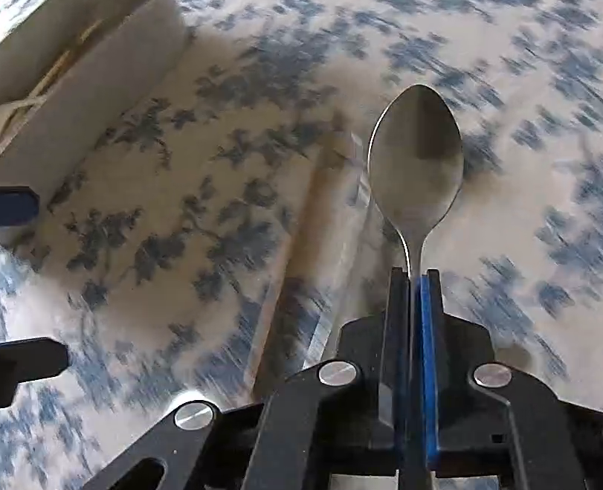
> The tray located at (67, 56) — depth? Use a full sentence.
The tray located at (67, 56) appears at a camera distance of 31.8 centimetres.
> Distance to point (233, 126) exceeds distance to the metal spoon located at (416, 163) by how much? Use a full sentence.
From the camera, point (233, 126) is more distant than the metal spoon located at (416, 163) by 13.2 centimetres.
> What's the distance from my viewpoint to point (592, 49)? Tell me briefly.
Point (592, 49) is at a depth of 24.7 centimetres.
> Estimate depth: point (505, 316). Use a full sentence.
In this image, the depth of point (505, 316) is roughly 18.6 centimetres.
> What distance separates point (427, 51) from the camera? Use a full sentence.
Relative to the camera, point (427, 51) sits at a depth of 26.6 centimetres.
> How far away from the viewer does point (392, 29) sit? Use a full sentence.
The estimated depth of point (392, 29) from the camera is 28.0 centimetres.
